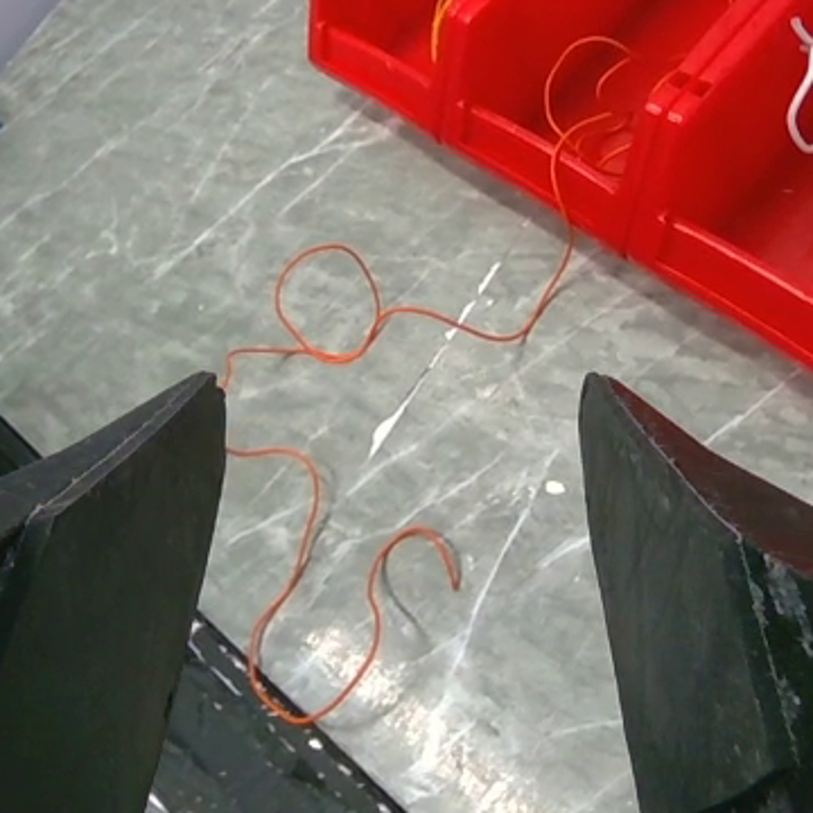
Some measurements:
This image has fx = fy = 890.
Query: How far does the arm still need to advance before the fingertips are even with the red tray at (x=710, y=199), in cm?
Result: Looks like 18.4 cm.
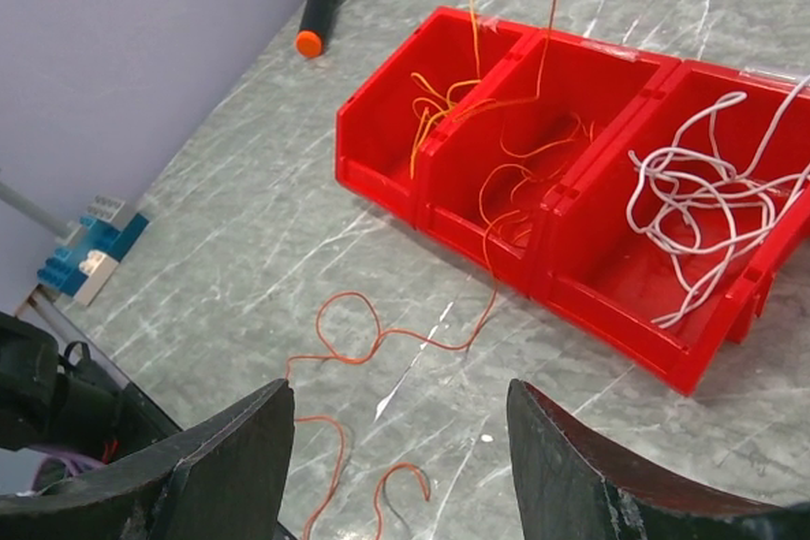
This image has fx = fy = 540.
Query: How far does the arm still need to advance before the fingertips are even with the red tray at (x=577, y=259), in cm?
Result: Looks like 18.7 cm.
